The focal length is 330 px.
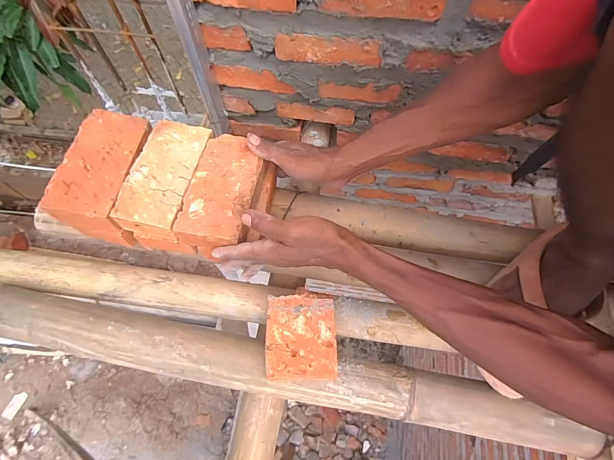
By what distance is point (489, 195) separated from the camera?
2.468 ft

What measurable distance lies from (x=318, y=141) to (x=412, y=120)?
0.918 feet

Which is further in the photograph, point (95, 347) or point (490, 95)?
point (95, 347)

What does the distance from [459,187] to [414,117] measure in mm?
417

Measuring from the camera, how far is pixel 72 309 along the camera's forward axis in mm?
405

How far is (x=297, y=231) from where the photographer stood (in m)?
0.326

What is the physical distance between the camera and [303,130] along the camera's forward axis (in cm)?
66.3

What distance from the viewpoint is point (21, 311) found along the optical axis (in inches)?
15.58

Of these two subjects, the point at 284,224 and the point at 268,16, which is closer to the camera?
the point at 284,224

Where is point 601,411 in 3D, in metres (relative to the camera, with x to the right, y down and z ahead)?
(0.207, 0.127, 0.232)

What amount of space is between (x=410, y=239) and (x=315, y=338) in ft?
0.721

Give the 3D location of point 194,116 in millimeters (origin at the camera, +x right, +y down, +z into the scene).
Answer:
(-256, -259, 753)

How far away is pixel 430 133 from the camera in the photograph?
38.9 cm

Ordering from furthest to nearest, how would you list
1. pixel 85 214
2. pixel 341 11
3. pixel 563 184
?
pixel 341 11
pixel 85 214
pixel 563 184

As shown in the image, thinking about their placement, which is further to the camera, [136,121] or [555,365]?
[136,121]

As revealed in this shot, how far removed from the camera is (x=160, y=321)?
1.374 feet

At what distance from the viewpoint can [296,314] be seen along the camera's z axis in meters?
0.384

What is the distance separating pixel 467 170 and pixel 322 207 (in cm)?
37.1

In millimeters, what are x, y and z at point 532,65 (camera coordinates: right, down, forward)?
(192, -140, 281)

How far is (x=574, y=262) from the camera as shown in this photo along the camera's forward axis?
14.65 inches

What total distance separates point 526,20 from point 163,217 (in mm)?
393

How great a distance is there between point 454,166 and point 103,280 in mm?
651

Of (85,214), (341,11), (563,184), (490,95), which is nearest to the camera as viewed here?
(563,184)
